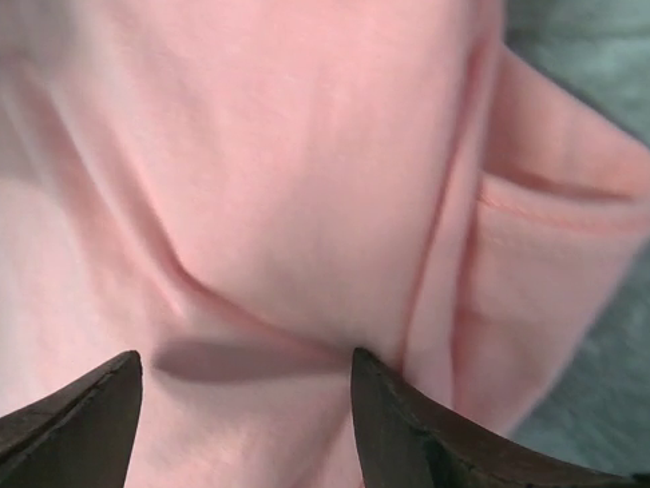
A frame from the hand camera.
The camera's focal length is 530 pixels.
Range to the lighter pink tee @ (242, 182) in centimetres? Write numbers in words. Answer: Thirteen centimetres.
